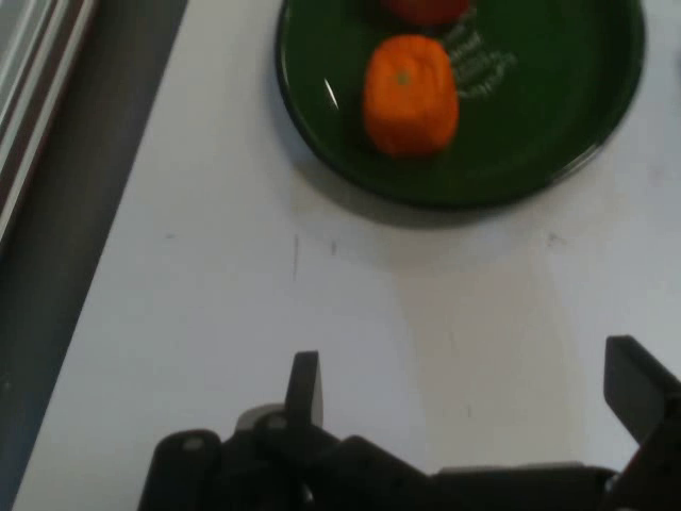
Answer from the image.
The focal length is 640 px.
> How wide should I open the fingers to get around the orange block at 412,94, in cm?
5.7 cm
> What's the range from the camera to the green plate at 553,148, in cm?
38.5 cm
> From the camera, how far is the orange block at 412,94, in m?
0.373 m
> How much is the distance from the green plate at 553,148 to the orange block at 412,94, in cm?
9.1 cm
